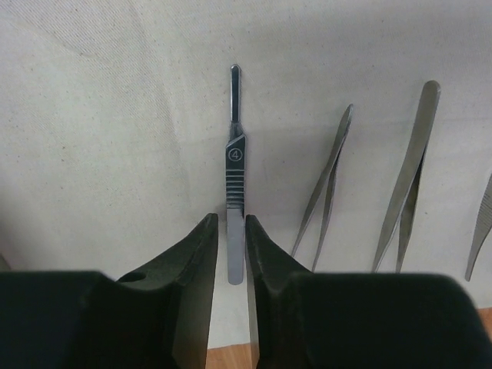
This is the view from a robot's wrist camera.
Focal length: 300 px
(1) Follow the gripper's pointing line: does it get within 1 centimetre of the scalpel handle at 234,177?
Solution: No
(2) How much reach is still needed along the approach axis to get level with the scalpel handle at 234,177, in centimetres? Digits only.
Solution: 1.0
